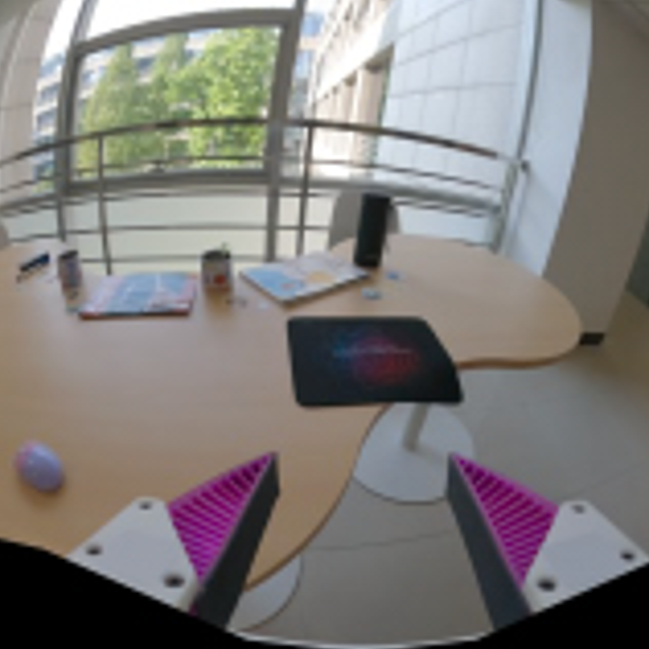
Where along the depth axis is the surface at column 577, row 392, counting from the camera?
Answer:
Around 174.0 centimetres.
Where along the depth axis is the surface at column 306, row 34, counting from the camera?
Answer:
Around 161.5 centimetres.
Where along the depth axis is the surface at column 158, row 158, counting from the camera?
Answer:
Around 180.5 centimetres.
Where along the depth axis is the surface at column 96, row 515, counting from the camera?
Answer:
Around 31.6 centimetres.
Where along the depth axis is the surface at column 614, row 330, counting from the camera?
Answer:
Around 248.8 centimetres.
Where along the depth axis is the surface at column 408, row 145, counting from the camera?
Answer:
Around 205.9 centimetres.
